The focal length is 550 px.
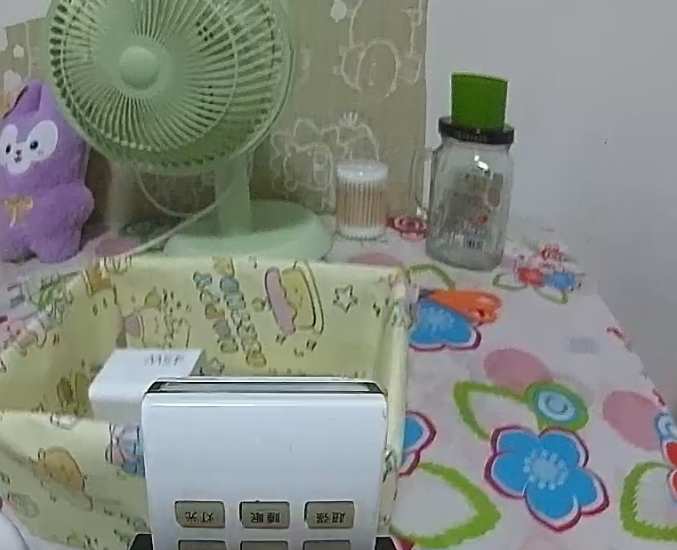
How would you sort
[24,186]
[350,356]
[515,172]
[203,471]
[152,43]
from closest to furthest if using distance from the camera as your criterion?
[203,471]
[350,356]
[152,43]
[24,186]
[515,172]

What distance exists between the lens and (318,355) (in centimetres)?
33.7

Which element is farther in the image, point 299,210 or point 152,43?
point 299,210

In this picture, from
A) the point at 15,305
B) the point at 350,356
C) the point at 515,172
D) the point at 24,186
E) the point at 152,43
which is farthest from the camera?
the point at 515,172

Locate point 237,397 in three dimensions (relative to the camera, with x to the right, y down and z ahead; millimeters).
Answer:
(-18, 21, 92)

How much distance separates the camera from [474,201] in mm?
509

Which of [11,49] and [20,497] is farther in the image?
[11,49]

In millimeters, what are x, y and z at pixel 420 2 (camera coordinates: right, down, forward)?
(99, -314, 564)

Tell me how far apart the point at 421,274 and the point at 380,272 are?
217 mm

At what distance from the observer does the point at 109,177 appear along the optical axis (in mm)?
652

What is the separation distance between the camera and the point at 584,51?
1.892 feet

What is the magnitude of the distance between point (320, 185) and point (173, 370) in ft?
1.380

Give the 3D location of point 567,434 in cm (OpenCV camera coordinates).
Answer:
(15.6, 9.8, 33.5)

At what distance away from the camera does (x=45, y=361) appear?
26.8 centimetres

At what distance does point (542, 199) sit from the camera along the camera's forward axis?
0.665 metres

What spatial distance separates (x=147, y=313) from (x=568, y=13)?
567mm

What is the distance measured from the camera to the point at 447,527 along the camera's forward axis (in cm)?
26.9

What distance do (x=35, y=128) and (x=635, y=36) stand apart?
2.331ft

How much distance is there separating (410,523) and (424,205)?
46.3 centimetres

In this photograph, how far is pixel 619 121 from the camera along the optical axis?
0.612 m

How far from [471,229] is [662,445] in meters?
0.265

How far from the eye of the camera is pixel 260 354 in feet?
1.120

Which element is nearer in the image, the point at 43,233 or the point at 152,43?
the point at 152,43
